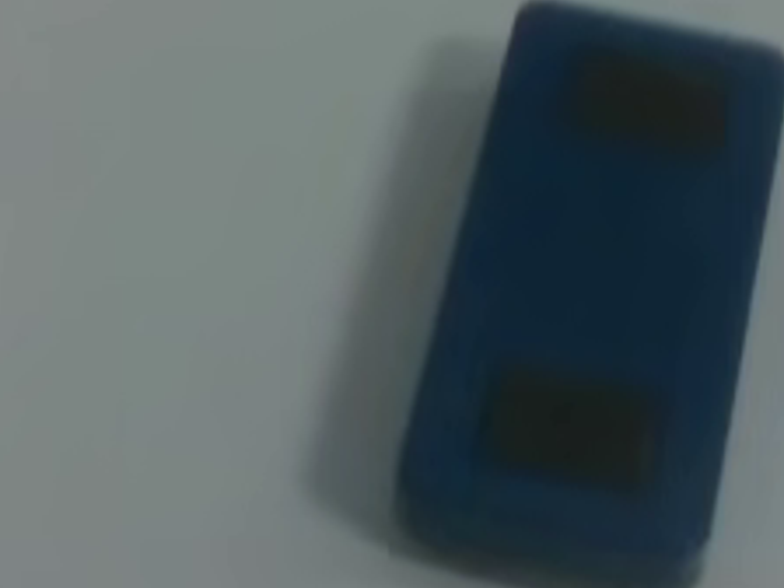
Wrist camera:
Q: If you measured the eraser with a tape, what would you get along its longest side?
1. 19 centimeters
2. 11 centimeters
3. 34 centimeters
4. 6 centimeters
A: 2. 11 centimeters
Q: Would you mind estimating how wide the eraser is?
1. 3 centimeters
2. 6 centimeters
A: 2. 6 centimeters
